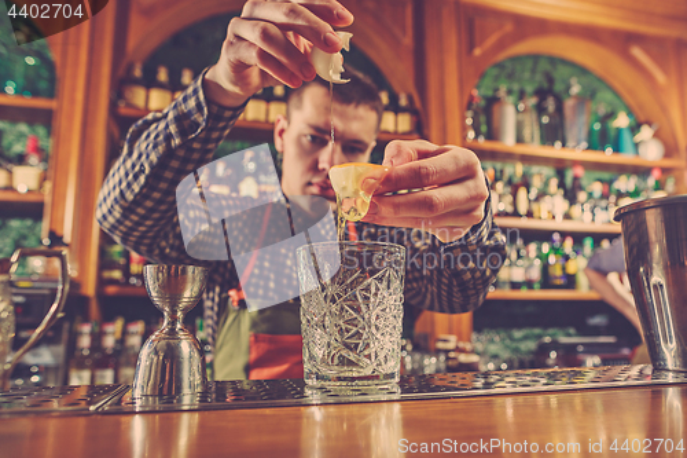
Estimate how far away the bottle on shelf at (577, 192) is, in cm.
304.7
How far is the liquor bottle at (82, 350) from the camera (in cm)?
209.2
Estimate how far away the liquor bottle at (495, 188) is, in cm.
294.3
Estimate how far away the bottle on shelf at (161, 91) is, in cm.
241.1
